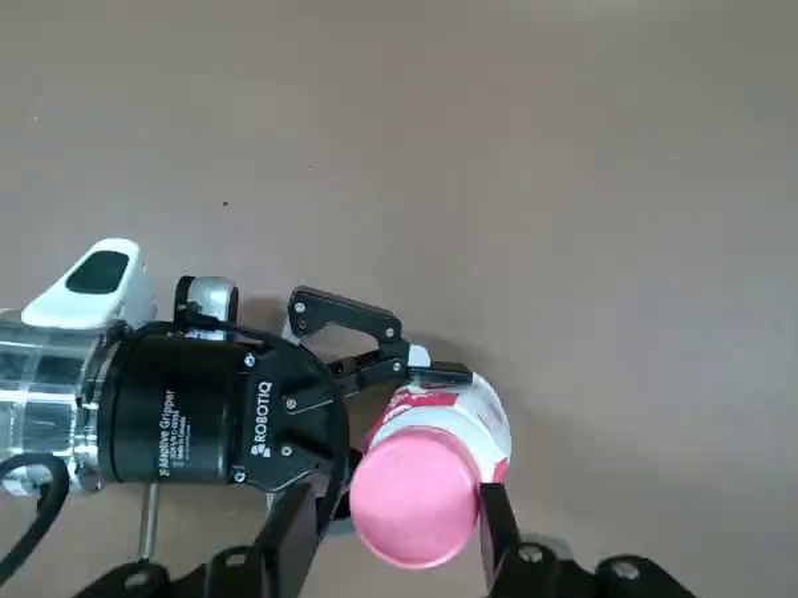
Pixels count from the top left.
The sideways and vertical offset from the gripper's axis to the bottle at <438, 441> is 12 mm to the right and 15 mm up.
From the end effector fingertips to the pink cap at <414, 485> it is 7 mm.
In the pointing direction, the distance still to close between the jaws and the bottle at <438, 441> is 9 mm.
